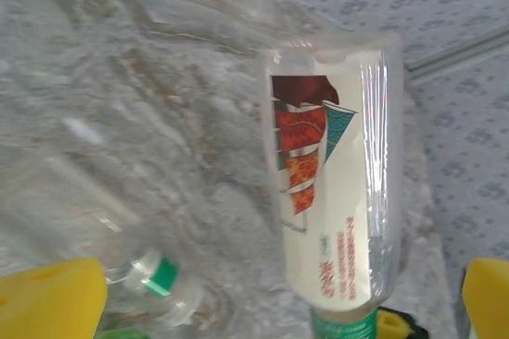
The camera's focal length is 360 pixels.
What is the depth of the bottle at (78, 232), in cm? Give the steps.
Actual size ≈ 16.5 cm
Endpoints: (7, 179), (190, 316)
Apparent size = √((190 − 7)² + (316 − 179)²) = 229 px
Distance from the camera = focal length × actual size ÷ apparent size = 360 × 16.5 ÷ 229 = 25.9 cm
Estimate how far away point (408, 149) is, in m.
0.719
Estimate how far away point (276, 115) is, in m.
0.154
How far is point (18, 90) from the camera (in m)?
0.268
